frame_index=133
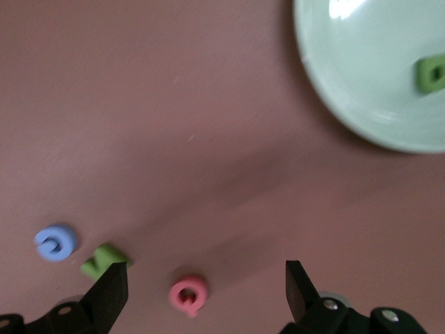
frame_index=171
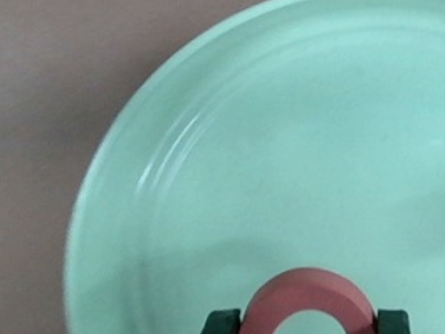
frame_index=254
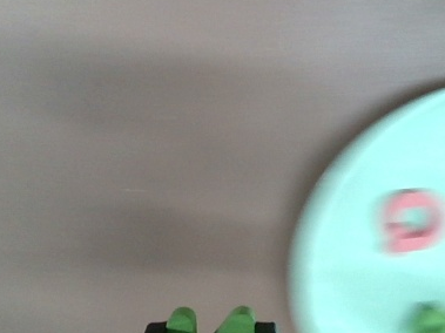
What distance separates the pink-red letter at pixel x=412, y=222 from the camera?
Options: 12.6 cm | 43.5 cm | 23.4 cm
23.4 cm
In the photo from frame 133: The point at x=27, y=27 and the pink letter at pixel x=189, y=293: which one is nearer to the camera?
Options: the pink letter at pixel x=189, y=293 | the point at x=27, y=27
the point at x=27, y=27
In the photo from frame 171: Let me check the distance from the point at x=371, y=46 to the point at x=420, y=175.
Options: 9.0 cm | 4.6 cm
4.6 cm
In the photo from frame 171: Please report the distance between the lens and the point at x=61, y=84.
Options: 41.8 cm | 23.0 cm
23.0 cm
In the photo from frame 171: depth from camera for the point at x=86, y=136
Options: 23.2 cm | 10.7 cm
23.2 cm
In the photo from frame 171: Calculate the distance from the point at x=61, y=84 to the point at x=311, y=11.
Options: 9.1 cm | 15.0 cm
9.1 cm
